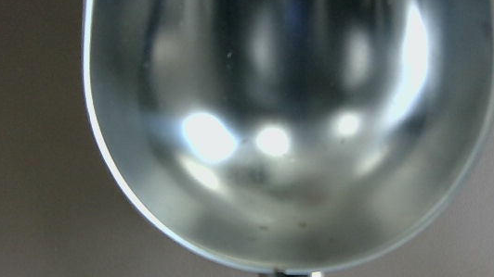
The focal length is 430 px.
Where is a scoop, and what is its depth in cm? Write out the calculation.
Location: (292, 61)
Endpoints: (93, 128), (487, 128)
Size in the image = 487 - 93 = 394 px
True size ≈ 13.2 cm
Distance from the camera = focal length × true size / size in the image = 430 × 13.2 / 394 = 14.4 cm
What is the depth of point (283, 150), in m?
0.130
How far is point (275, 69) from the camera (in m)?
0.132
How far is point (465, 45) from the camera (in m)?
0.142
